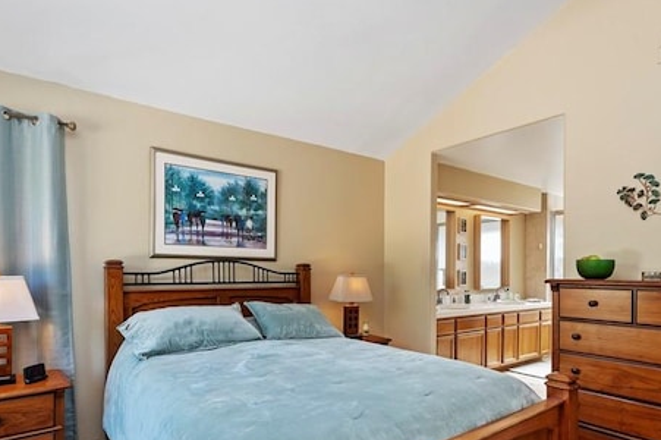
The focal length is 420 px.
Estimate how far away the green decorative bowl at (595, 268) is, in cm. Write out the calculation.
Endpoints: (575, 267), (615, 267)
Physical size ≈ 25.1 cm
Size in the image = 615 - 575 = 40 px
Depth = focal length · physical size / size in the image = 420 · 25.1 / 40 = 263.6 cm
